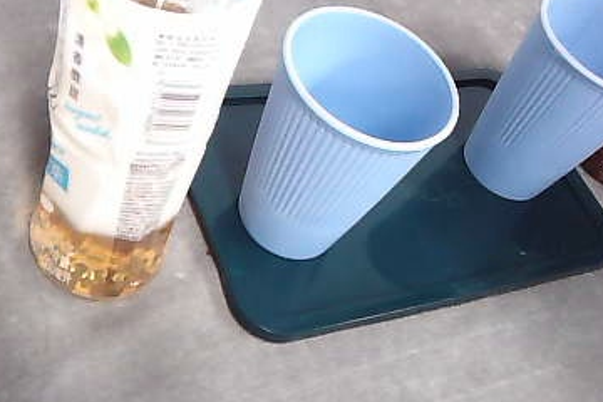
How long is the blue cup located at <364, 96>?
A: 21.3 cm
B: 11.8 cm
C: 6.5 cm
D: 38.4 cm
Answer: B
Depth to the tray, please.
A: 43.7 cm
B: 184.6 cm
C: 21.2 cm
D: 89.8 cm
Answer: A
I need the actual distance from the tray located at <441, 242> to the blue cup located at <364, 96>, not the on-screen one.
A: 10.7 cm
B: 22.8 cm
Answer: A
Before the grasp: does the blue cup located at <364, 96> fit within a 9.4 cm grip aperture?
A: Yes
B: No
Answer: A
